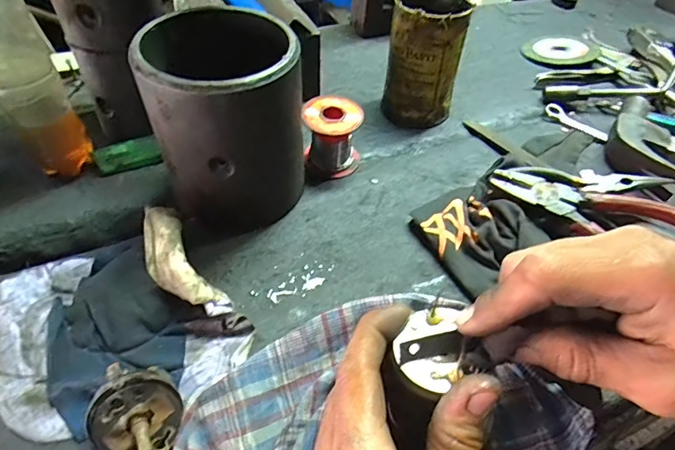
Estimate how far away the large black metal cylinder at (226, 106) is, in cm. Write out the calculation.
Endpoints: (216, 6), (216, 230)
Real span ≈ 17.4 cm
Span in the image = 230 − 6 = 224 px
Focal length ≈ 450 px
Distance from the camera = focal length × real span / span in the image = 450 × 17.4 / 224 = 35.0 cm
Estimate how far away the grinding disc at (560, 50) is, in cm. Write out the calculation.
Endpoints: (522, 52), (598, 52)
Real span ≈ 10.2 cm
Span in the image = 598 − 522 = 76 px
Distance from the camera = focal length × real span / span in the image = 450 × 10.2 / 76 = 60.4 cm
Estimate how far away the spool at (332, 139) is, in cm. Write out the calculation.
Endpoints: (331, 95), (331, 180)
Real span ≈ 7.8 cm
Span in the image = 180 − 95 = 85 px
Distance from the camera = focal length × real span / span in the image = 450 × 7.8 / 85 = 41.3 cm
